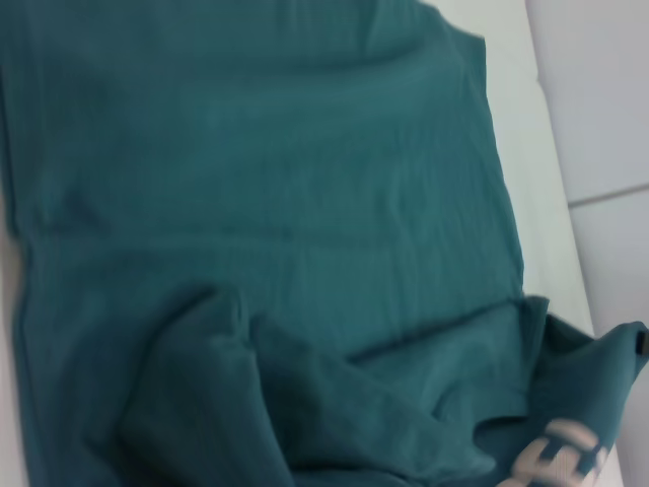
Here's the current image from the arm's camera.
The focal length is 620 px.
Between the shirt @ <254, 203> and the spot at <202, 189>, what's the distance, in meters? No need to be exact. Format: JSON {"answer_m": 0.04}
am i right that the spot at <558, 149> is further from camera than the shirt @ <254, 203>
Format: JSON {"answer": true}
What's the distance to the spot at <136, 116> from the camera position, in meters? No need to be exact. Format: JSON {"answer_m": 0.26}
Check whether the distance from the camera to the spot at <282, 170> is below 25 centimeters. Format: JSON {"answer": false}
